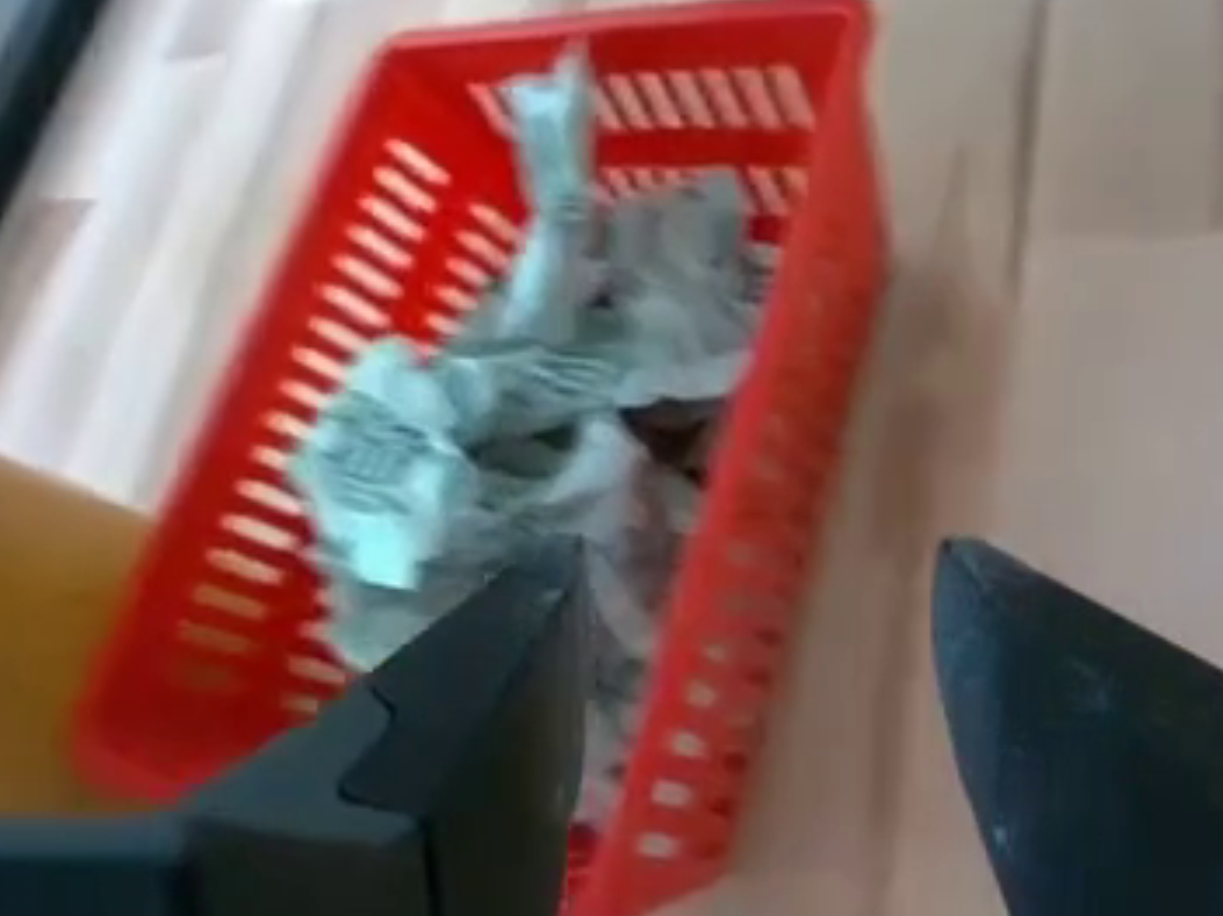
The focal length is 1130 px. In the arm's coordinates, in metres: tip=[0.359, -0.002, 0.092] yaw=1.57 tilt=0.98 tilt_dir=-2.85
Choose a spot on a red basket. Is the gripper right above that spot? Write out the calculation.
Red basket: at (733, 71)
Going straight down, the gripper lands at: (955, 787)
Error right in the image ≈ -0.012 m
Error up in the image ≈ 0.113 m
Image right, in the arm's axes = (cos(yaw), sin(yaw)) = (cos(1.57), sin(1.57)) = (0.001, 1.000)
Image up, in the arm's axes = (-sin(yaw), cos(yaw)) = (-1.000, 0.001)
Move = error right * image right + error up * image up = -0.012 * (0.001, 1.000) + 0.113 * (-1.000, 0.001) = (-0.113, -0.012) m
Goal = tip + move = (0.359, -0.002) + (-0.113, -0.012) = (0.246, -0.014) m
Distance to move = sqrt((-0.113)^2 + (-0.012)^2) = 0.114 m
Lined up (within 0.02 m)? 0.114 >= 0.02, so no
